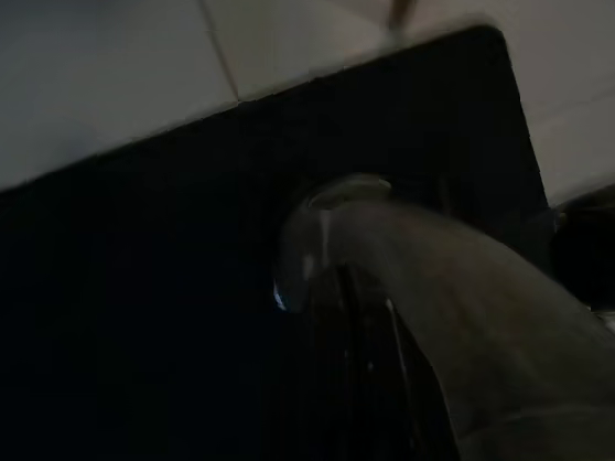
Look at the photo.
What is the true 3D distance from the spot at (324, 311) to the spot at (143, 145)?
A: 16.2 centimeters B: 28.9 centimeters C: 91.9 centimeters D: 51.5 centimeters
D
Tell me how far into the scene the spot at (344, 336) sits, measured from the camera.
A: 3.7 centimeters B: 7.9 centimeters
B
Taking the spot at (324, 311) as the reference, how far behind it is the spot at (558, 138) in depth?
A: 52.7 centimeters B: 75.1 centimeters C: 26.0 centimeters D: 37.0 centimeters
A
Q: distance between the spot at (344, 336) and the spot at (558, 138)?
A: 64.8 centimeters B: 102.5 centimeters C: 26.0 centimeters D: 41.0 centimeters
A
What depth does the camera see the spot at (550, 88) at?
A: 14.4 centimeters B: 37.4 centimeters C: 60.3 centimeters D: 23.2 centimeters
C
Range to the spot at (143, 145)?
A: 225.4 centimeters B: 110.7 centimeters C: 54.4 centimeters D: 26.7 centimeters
C
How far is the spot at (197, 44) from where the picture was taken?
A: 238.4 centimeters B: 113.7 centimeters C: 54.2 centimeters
C
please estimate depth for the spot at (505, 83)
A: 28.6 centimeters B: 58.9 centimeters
B
